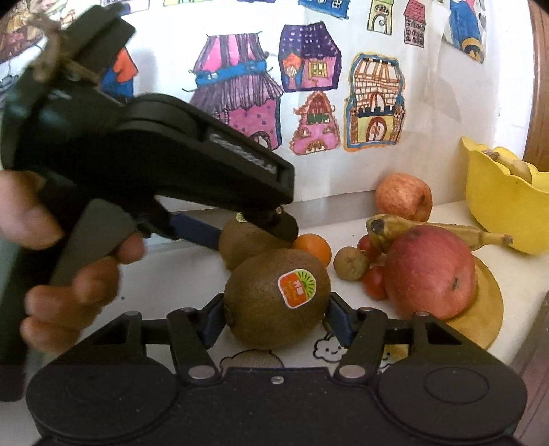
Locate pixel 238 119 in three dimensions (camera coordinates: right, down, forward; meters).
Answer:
(-0.031, -0.095, 0.189)

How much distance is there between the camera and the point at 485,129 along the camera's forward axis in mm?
298

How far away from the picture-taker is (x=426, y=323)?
0.254ft

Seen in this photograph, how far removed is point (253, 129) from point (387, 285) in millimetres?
157

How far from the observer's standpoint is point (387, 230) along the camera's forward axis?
0.17m

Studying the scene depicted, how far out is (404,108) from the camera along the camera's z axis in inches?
9.04

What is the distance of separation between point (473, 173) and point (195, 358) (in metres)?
0.35

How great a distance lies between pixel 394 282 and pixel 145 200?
152 mm

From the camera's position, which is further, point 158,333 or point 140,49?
point 140,49

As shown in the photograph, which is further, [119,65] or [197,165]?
[119,65]

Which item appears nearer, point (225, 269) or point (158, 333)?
point (158, 333)

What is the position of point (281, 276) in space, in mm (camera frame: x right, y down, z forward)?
(2, 17, 115)

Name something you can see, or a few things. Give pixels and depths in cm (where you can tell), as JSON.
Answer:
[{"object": "pale apple", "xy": [403, 197], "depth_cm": 23.1}, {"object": "red apple", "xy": [429, 274], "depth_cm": 13.4}, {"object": "wooden plate", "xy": [487, 309], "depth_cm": 13.2}, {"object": "small brown fruit", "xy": [350, 264], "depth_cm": 19.4}, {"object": "banana", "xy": [457, 231]}, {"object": "yellow bowl", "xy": [504, 202]}]

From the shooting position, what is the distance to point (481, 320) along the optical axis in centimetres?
12.6

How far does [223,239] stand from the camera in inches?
7.77

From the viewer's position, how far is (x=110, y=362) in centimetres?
5.2

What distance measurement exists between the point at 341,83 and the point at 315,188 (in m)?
0.10

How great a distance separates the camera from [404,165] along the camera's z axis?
27.2 cm
